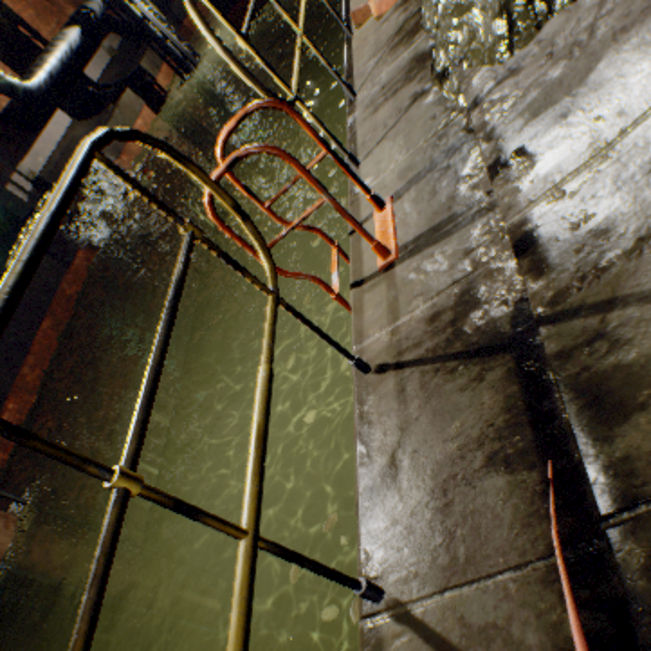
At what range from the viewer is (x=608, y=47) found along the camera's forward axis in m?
2.31

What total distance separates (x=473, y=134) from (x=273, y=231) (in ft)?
54.3

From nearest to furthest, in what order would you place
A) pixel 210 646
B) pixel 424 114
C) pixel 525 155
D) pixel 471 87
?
pixel 525 155 → pixel 471 87 → pixel 424 114 → pixel 210 646

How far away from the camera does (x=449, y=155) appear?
10.0 feet

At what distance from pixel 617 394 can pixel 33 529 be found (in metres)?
8.77

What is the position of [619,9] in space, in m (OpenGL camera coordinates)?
(1.12, 1.17, -2.37)

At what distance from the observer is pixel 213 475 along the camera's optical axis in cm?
1296

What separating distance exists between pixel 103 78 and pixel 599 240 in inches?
1046

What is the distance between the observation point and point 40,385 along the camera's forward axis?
12580 millimetres

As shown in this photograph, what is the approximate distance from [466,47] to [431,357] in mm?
1932

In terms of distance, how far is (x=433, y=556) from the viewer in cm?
169

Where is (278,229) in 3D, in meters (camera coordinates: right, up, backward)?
(-1.45, 2.89, -19.31)

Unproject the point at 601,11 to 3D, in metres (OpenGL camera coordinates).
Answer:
(1.10, 1.21, -2.47)

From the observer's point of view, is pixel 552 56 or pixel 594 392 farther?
pixel 552 56

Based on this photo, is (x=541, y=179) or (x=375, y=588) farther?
(x=541, y=179)

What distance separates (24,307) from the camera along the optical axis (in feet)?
43.8

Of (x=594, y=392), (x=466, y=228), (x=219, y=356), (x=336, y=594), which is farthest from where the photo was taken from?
(x=219, y=356)

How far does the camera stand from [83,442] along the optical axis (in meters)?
12.5

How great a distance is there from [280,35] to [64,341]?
1102 centimetres

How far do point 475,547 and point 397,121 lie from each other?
284 cm

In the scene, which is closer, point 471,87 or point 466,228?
point 466,228

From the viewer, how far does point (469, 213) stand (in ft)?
8.64

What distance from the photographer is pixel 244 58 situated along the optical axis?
1134 inches
